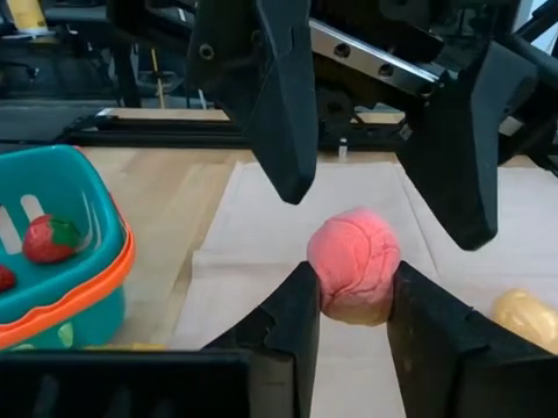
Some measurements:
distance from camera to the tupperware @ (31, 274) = 36.7cm
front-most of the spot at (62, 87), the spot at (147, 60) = the spot at (147, 60)
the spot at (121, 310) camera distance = 29.5cm
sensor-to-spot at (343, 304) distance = 9.2cm
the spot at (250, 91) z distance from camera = 13.2cm
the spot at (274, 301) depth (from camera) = 7.8cm
